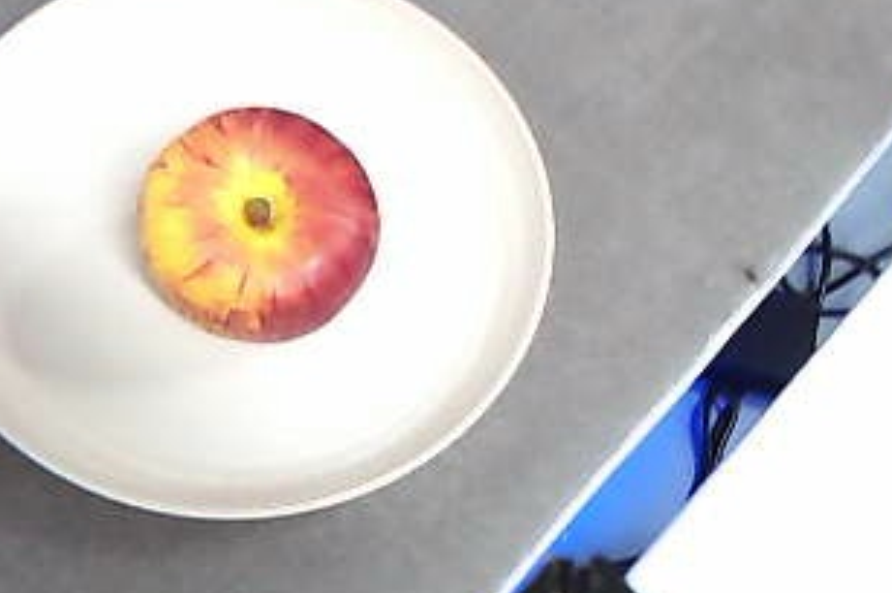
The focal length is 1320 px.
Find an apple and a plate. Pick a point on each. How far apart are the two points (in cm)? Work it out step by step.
Apple: pixel (260, 216), depth ≈ 38.9 cm
Plate: pixel (158, 414), depth ≈ 41.4 cm
Offset across the image ≈ 7.1 cm
Depth offset = 41.4 − 38.9 = 2.5 cm
Distance = √(offset across the image² + depth offset²) = √(7.1² + 2.5²) = 7.5 cm
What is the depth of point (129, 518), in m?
0.41
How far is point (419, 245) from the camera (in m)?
0.45
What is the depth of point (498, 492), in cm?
43.4
